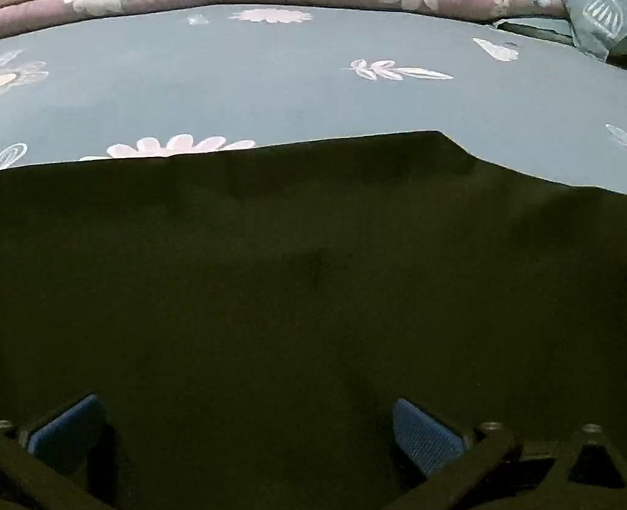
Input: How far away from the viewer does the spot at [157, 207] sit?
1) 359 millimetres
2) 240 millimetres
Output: 2) 240 millimetres
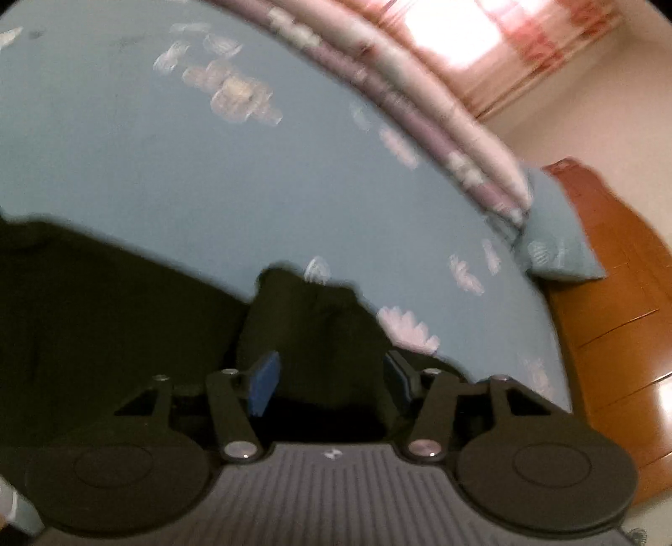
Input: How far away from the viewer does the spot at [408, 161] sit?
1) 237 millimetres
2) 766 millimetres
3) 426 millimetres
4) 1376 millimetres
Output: 2) 766 millimetres
